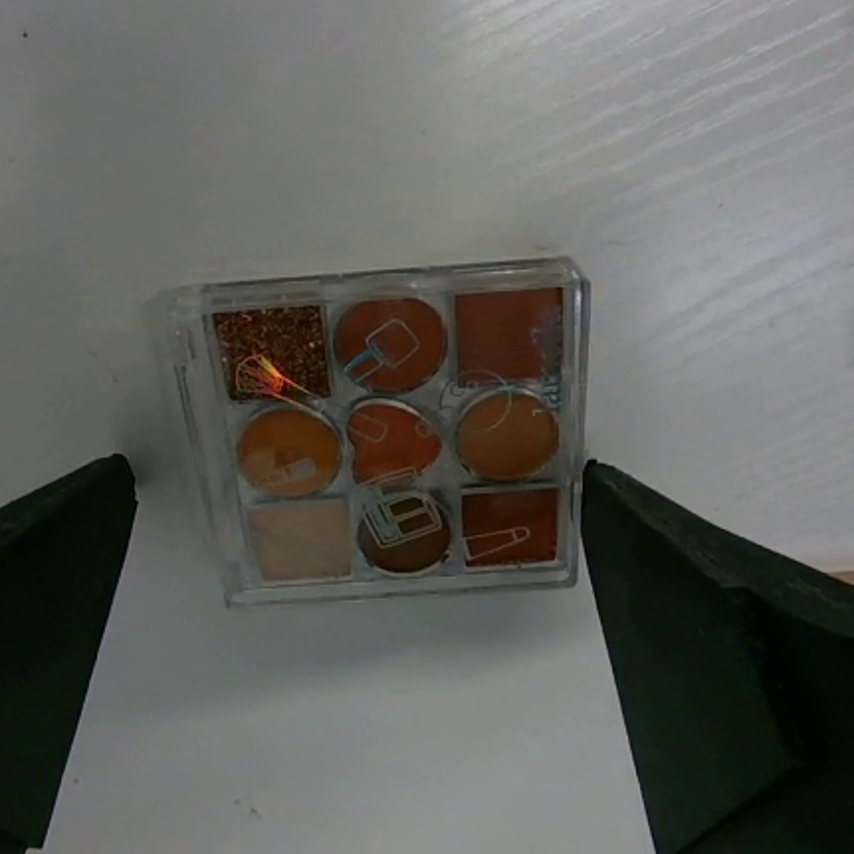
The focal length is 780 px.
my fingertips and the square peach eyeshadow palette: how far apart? 0.013 metres
